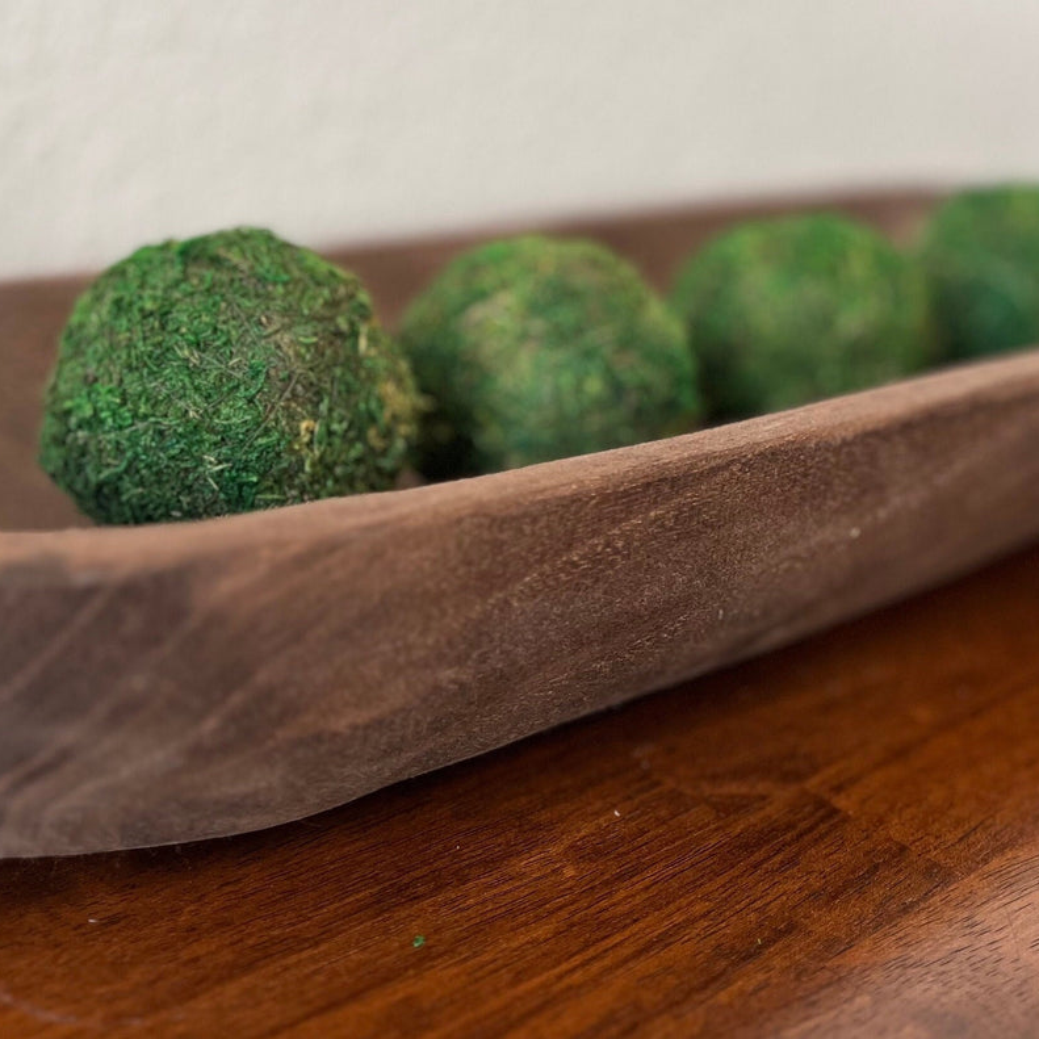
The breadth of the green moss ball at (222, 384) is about 8.5 cm.
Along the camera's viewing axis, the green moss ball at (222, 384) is 36.7 cm out.
